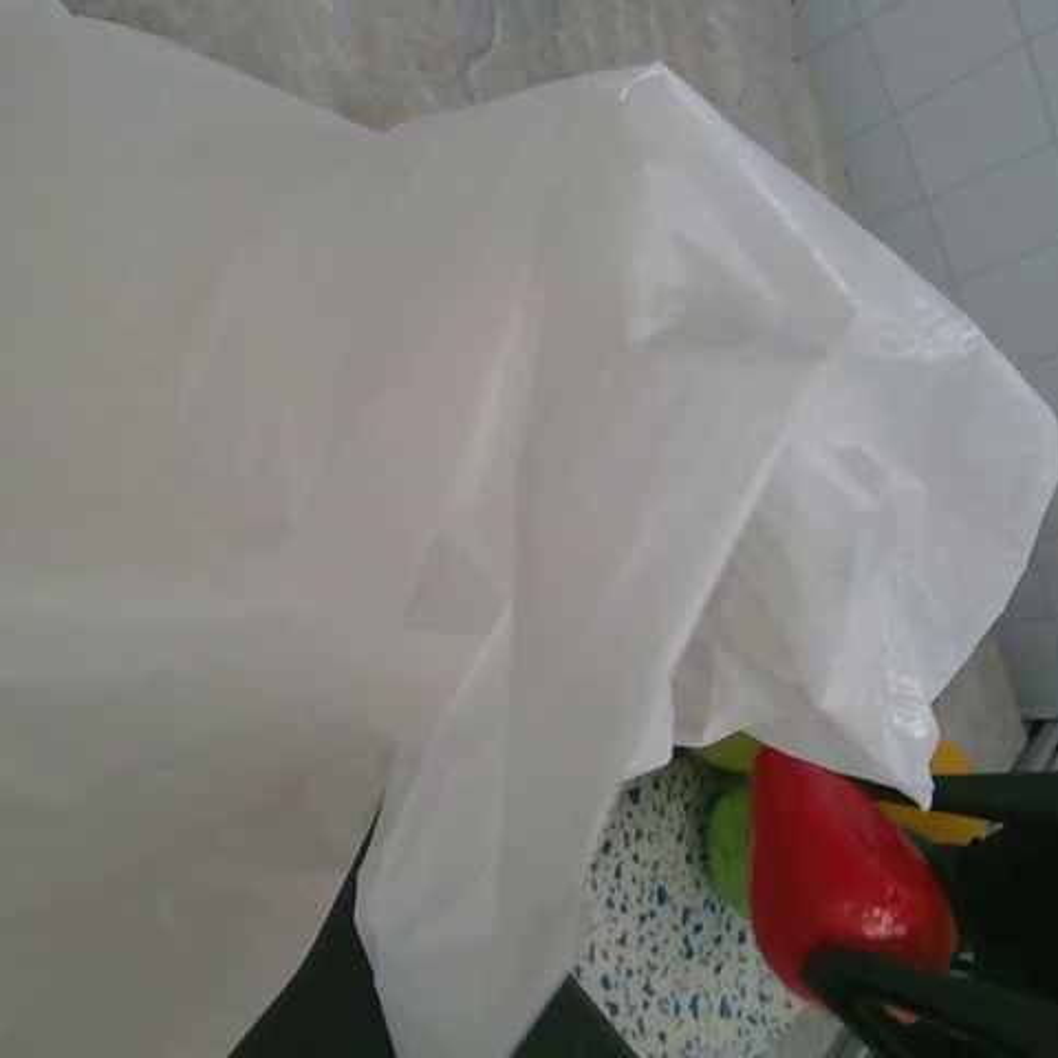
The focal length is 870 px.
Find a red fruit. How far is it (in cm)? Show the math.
Position in the image: (840, 880)
Edges: (750, 881), (911, 846)
Size in the image = √((911 - 750)² + (881 - 846)²) = 165 px
Real size ≈ 4.4 cm
Distance from the camera = focal length × real size / size in the image = 870 × 4.4 / 165 = 23.2 cm
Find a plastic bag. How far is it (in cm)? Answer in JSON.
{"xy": [212, 452], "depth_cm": 26.9}
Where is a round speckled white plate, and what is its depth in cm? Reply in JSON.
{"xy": [673, 968], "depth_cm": 34.9}
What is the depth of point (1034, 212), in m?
0.614
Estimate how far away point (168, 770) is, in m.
0.241
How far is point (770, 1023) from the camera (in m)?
0.373
